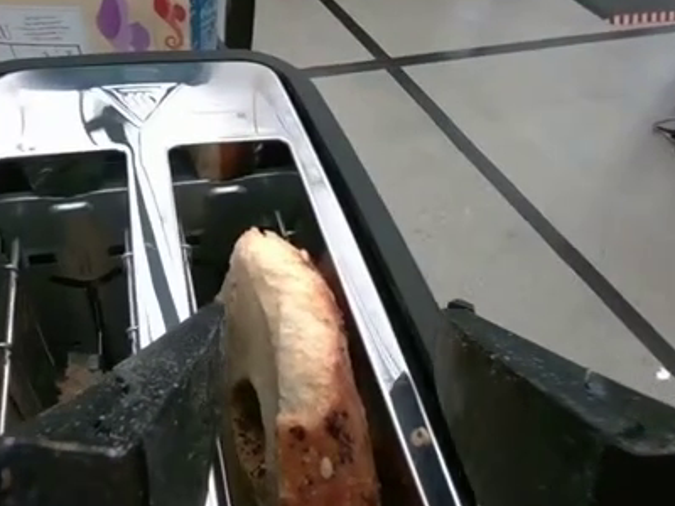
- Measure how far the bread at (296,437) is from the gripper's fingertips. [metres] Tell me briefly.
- From the end effector fingertips to the bread at (296,437) it is 0.026 m.
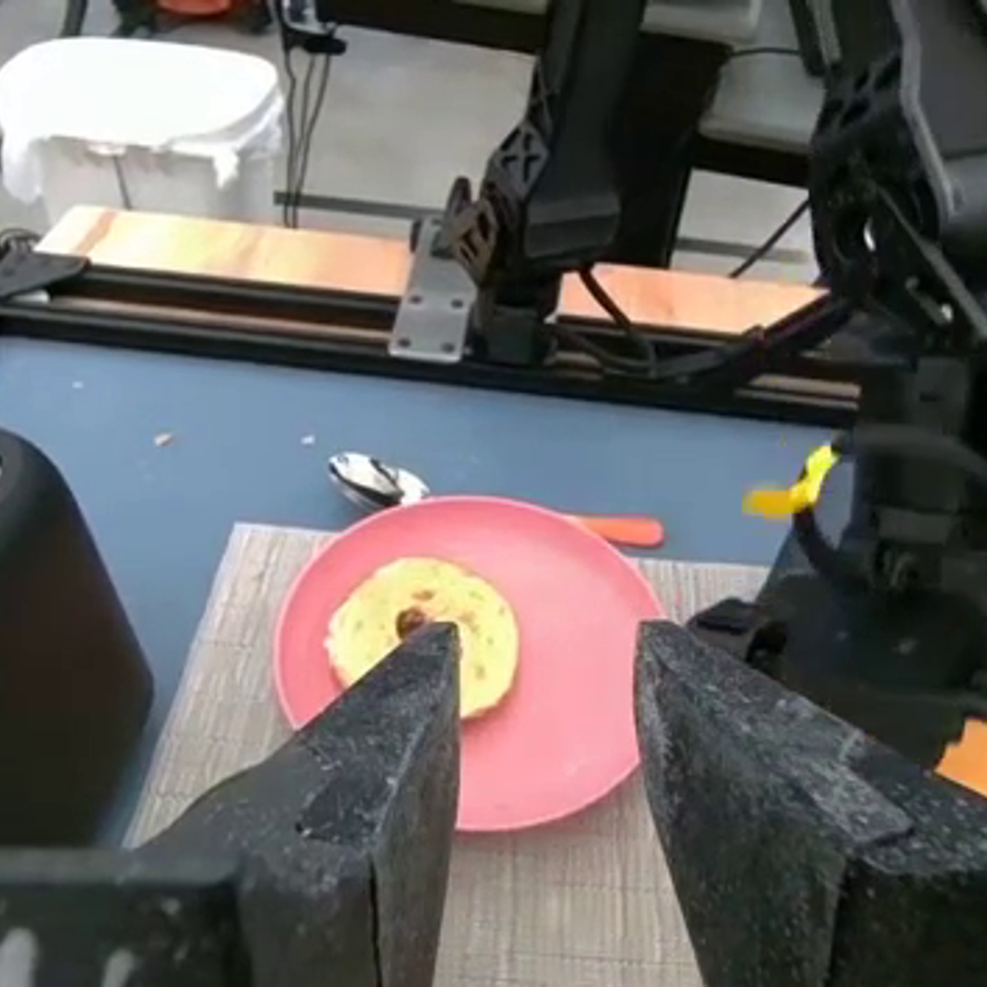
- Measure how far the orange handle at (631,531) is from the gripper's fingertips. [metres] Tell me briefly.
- From the end effector fingertips to the orange handle at (631,531) it is 0.448 m.
